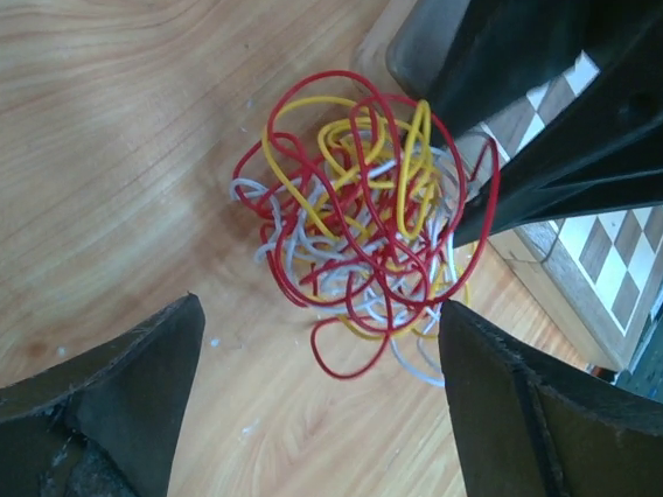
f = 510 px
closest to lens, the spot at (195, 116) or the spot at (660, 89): spot at (660, 89)
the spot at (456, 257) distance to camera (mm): 259
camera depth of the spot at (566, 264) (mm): 281
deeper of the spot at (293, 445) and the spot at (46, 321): spot at (293, 445)
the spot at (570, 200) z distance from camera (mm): 176
